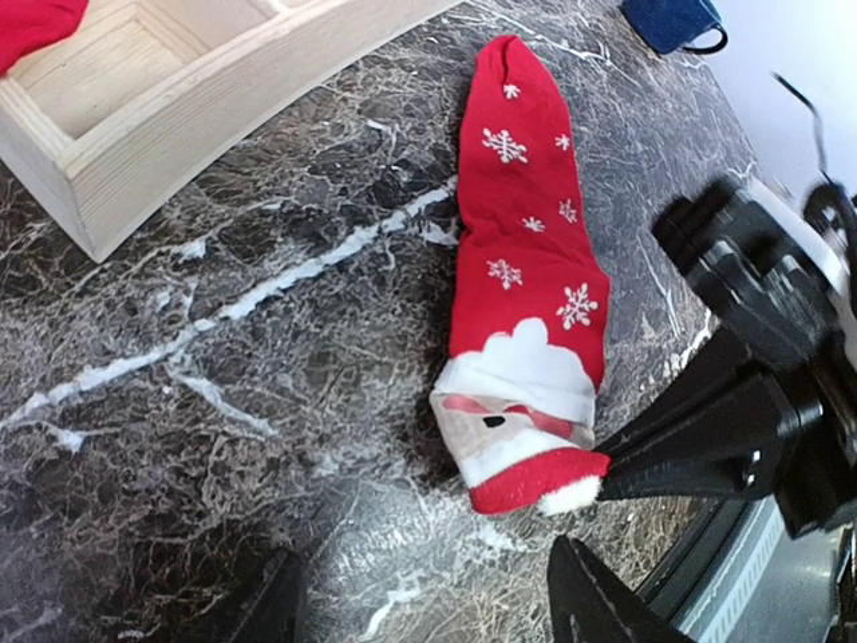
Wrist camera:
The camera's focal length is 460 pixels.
Input: how far in front of the tool tip is the sock located at (513, 395), along the approach
Answer in centimeters.
Output: 7.6 centimetres in the pointing direction.
Input: how far is the sock located at (513, 395) off the gripper centerline, left or right? Answer in centimeters.
Output: Approximately 3.3 centimetres to the right.
